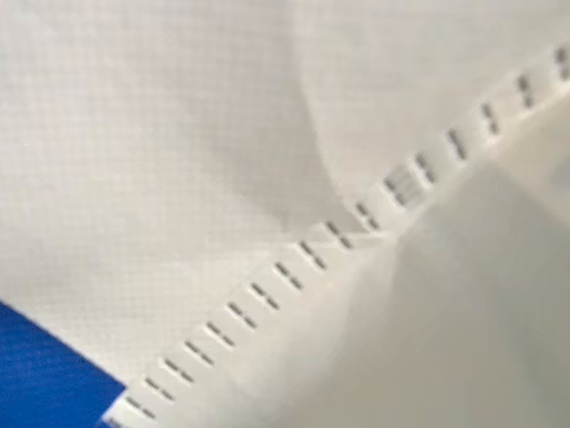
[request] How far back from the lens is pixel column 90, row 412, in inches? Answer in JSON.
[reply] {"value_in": 2.6}
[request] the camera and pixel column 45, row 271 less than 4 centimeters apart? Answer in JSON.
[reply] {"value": false}
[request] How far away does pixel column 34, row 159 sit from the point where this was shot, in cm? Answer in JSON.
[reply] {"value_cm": 5.0}
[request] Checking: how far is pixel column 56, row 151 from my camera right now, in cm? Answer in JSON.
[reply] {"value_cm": 5.0}
